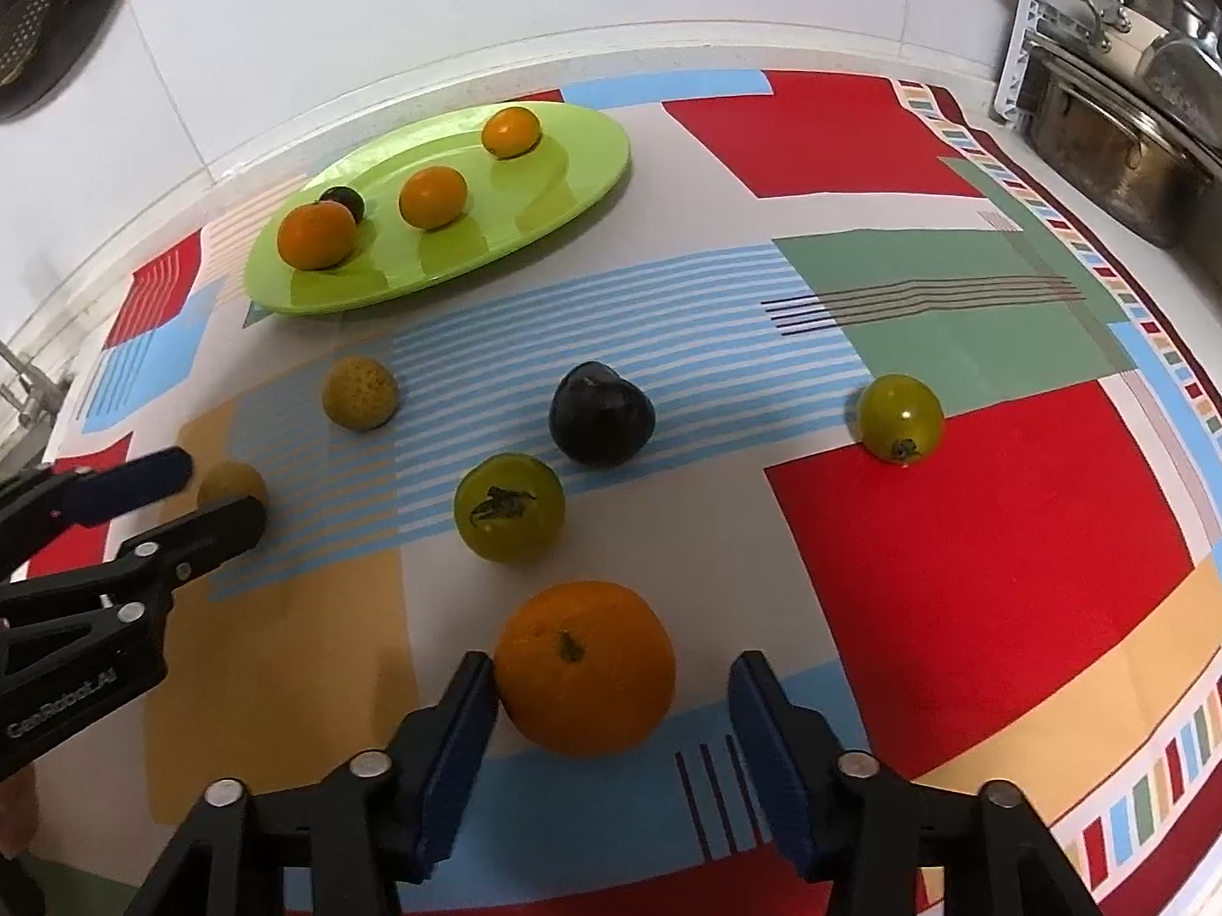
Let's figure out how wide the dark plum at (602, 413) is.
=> About 3 centimeters
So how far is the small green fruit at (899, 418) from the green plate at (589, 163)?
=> About 19 centimeters
